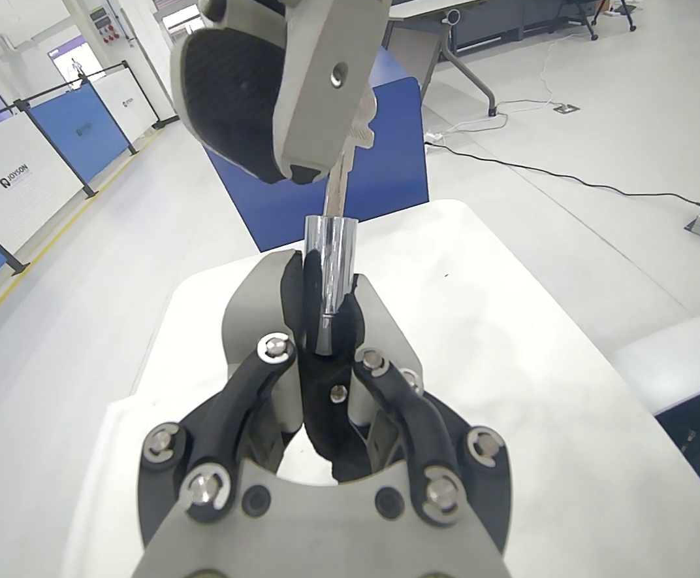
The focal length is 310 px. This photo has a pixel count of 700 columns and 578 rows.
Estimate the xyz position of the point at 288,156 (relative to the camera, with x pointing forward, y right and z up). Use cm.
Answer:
(8.9, -1.8, 3.9)

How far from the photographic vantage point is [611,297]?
1.09 meters

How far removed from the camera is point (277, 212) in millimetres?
670

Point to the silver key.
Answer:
(343, 172)

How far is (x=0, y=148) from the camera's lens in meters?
2.43

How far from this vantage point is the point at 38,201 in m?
2.77

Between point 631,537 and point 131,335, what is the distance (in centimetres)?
182.0

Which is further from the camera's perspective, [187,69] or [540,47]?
[540,47]

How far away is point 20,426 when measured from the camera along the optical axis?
4.003ft

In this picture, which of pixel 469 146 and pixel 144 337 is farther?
pixel 469 146

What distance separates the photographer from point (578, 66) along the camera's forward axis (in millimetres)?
2599

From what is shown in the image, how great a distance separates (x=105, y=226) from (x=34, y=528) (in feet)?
8.25

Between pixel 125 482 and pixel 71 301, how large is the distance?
220.6 centimetres

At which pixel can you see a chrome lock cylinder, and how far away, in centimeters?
(332, 259), 10.8 centimeters

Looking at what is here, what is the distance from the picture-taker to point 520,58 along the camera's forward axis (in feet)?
10.09

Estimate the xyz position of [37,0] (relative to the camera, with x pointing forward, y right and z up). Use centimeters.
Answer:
(354.5, -448.9, 417.1)

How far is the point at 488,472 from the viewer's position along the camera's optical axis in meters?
0.07

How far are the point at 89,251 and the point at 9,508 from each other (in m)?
1.99

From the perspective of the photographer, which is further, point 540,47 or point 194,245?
point 540,47
